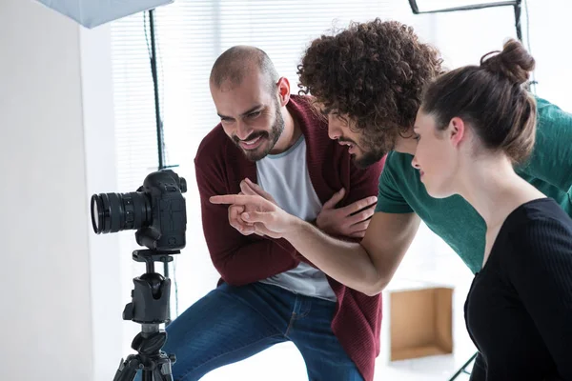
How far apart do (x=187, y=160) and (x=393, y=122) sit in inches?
65.1

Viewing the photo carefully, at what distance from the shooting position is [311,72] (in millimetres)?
1746

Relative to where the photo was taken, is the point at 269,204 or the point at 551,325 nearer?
the point at 551,325

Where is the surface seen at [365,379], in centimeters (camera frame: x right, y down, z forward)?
(21, 50, 198)

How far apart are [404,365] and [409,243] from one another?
1.40 meters

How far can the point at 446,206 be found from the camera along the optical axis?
1.68 m

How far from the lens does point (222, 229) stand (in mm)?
2043

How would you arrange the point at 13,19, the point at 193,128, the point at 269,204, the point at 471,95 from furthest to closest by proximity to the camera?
the point at 193,128, the point at 13,19, the point at 269,204, the point at 471,95

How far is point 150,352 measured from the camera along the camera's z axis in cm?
157

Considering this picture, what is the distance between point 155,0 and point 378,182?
782 millimetres

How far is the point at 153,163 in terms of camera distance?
312 centimetres

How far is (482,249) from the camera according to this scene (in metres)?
1.65

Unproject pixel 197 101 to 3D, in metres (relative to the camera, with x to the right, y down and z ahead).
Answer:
(-0.38, -0.38, 3.15)

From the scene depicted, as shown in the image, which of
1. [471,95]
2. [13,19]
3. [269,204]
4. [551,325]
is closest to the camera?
[551,325]

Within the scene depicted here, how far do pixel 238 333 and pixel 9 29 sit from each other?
147cm

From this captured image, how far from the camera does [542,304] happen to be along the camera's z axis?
108 centimetres

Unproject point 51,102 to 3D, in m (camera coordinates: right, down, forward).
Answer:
(-0.87, -0.33, 2.73)

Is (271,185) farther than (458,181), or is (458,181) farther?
(271,185)

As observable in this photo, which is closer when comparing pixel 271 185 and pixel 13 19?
pixel 271 185

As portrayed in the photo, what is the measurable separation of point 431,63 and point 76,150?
155 cm

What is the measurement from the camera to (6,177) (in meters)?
2.71

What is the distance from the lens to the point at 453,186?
1.33m

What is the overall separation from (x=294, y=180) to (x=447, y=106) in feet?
2.53
